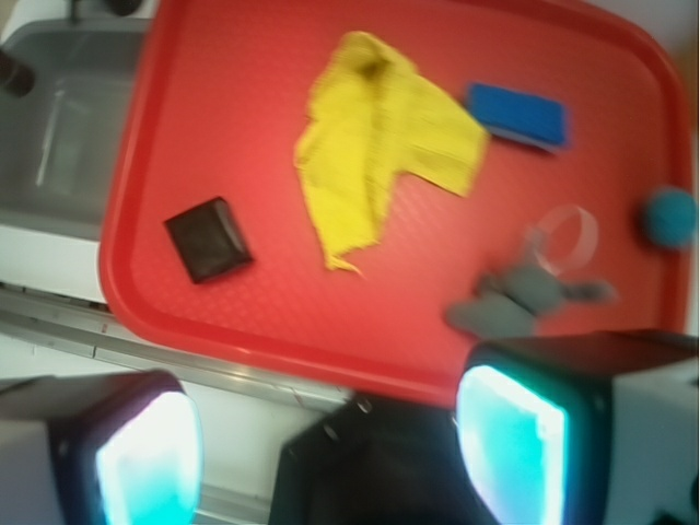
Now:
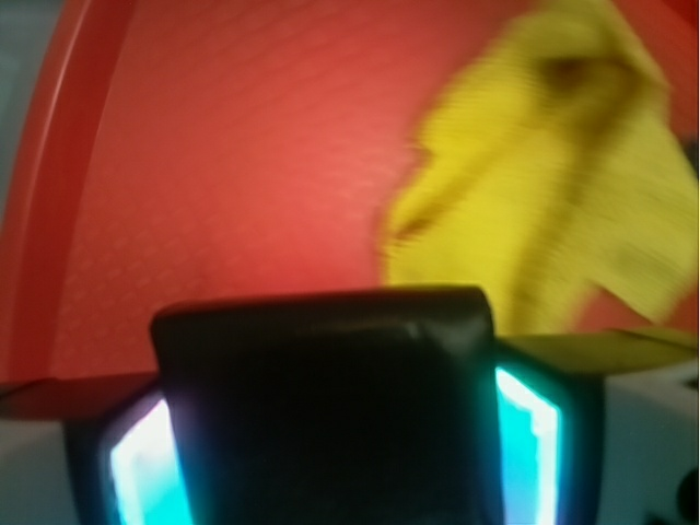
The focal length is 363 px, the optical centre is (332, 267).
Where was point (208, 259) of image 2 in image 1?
[230, 180]
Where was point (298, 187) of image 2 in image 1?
[273, 141]
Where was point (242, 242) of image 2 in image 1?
[246, 170]
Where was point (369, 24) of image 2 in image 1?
[305, 59]
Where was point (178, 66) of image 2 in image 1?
[213, 88]
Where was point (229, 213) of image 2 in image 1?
[240, 156]
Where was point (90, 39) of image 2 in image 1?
[169, 77]
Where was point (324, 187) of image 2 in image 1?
[287, 140]
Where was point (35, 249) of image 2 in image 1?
[141, 181]
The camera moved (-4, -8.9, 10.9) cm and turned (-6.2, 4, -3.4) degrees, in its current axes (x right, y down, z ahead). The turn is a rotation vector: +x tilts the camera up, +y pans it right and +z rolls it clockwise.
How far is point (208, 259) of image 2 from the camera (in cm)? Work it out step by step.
In image 1: (230, 180)
Lens distortion: small
Corrected for the turn = (230, 180) rotated by (6.2, -4, 3.4) degrees = (205, 128)
Parallax in y = 128 − 259 = -131 px
Pixels from centre = 128 − 267 = -139 px
Depth = (focal length × move down − pixels from centre × move ahead) / parallax = (363 × (-8.9) − (-139) × 10.9) / (-131) = (-3230.7 − (-1515.1)) / (-131) = -1715.6 / (-131) = 13.1 cm
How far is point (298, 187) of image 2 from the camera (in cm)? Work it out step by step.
In image 1: (273, 141)
Lens distortion: small
Corrected for the turn = (273, 141) rotated by (6.2, -4, 3.4) degrees = (253, 89)
Parallax in y = 89 − 187 = -98 px
Pixels from centre = 89 − 267 = -178 px
Depth = (focal length × move down − pixels from centre × move ahead) / parallax = (363 × (-8.9) − (-178) × 10.9) / (-98) = (-3230.7 − (-1940.2)) / (-98) = -1290.5 / (-98) = 13.2 cm
